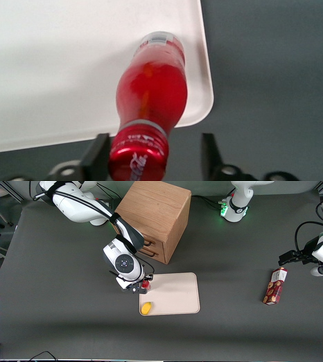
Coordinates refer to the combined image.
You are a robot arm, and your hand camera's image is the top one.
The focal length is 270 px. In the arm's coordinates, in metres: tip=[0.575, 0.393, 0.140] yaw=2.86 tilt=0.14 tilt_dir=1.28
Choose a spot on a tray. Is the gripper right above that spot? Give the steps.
Tray: pixel (33, 26)
Spot straight below the gripper: (151, 146)
Offset right in the picture ≈ -0.138 m
Offset up in the picture ≈ 0.050 m
Picture right, in the arm's axes = (cos(yaw), sin(yaw)) = (cos(2.86), sin(2.86)) = (-0.961, 0.278)
Picture up, in the arm's axes = (-sin(yaw), cos(yaw)) = (-0.278, -0.961)
Move = offset right × picture right + offset up × picture up = -0.138 × (-0.961, 0.278) + 0.050 × (-0.278, -0.961) = (0.119, -0.086) m
New position = tip + move = (0.575, 0.393) + (0.119, -0.086) = (0.694, 0.307) m
Distance to move = √(0.119² + (-0.086)²) = 0.147 m
Lined up (within 0.02 m)? 0.147 ≥ 0.02, so no
